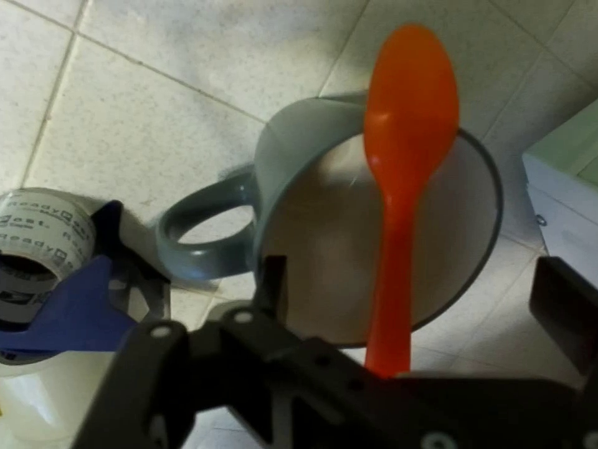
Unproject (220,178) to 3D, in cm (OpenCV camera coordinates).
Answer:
(-4.1, -2.4, 24.1)

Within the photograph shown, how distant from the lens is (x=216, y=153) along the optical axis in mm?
234

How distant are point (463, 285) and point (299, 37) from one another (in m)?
0.136

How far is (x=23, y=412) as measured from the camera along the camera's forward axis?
0.713ft

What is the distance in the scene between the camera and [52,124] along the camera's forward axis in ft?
0.687

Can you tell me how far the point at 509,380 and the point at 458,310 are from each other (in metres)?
0.264

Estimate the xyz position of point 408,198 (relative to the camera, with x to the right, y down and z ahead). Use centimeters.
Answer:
(3.5, -0.8, 14.4)

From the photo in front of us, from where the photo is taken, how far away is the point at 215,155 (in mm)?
235

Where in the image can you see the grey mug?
(319, 249)

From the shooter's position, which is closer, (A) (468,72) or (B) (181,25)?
(B) (181,25)

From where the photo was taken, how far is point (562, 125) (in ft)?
0.851

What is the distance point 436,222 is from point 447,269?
21 mm

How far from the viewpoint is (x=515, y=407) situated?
0.085 m

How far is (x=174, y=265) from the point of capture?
165 millimetres

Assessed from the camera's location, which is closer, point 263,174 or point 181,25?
point 263,174

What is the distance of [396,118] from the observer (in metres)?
0.137

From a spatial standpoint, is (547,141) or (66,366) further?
(547,141)

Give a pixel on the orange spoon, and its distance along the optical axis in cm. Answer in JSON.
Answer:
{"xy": [399, 199], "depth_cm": 14.4}

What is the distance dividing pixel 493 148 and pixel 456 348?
171 mm
